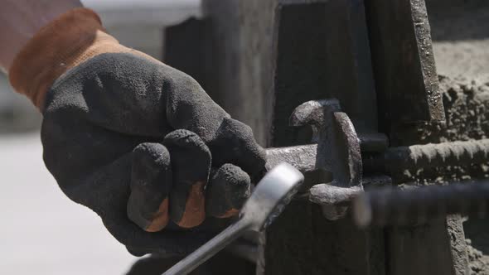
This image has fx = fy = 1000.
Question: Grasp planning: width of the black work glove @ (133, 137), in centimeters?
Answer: 12.2 centimeters

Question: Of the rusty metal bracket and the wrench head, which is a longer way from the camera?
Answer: the rusty metal bracket

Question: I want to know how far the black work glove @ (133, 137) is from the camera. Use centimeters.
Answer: 73.8 centimeters

